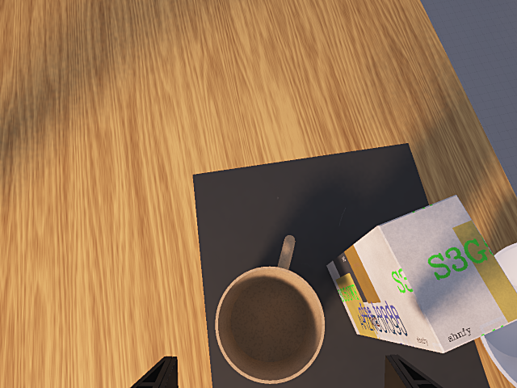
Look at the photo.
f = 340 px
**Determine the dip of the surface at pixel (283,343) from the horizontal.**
0°

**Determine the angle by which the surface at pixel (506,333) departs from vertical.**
90°

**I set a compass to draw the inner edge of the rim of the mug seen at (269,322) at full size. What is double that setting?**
0.081 meters

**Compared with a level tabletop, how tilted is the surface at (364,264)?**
90°

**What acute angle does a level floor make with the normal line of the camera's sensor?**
71°

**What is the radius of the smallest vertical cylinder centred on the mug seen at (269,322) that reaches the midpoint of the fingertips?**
0.019 meters

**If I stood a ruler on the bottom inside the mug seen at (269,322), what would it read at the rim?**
0.086 meters

